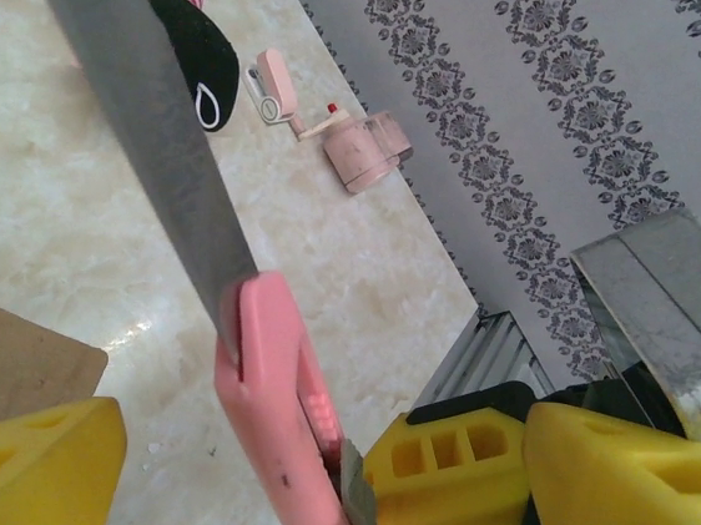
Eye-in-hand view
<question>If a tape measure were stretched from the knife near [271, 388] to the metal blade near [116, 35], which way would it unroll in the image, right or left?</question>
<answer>left</answer>
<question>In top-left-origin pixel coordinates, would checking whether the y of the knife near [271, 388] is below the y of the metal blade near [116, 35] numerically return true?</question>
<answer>no</answer>
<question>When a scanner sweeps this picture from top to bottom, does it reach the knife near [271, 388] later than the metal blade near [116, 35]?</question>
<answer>yes</answer>
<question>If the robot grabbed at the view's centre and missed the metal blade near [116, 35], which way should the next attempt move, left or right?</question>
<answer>left</answer>
